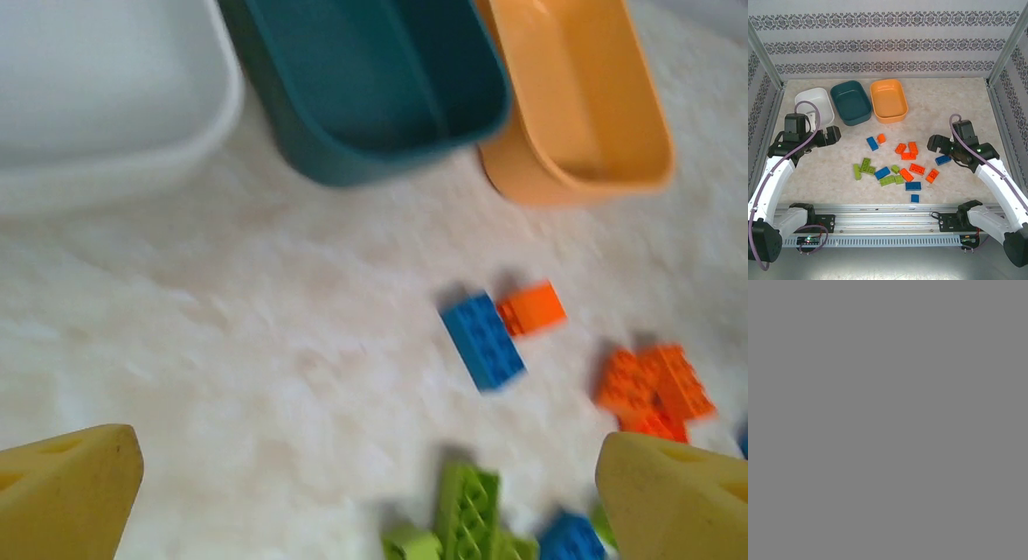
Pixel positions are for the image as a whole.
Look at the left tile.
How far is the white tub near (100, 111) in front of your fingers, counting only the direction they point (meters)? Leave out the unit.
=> 0.210
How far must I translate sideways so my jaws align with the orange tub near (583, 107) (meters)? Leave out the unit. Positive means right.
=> +0.204
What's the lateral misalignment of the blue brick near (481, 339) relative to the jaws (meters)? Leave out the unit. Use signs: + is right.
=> +0.075
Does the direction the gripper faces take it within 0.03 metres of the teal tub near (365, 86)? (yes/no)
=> no
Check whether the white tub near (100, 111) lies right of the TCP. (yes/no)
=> no
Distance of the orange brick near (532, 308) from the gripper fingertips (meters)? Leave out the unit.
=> 0.263
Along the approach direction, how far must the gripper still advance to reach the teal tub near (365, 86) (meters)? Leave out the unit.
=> 0.304
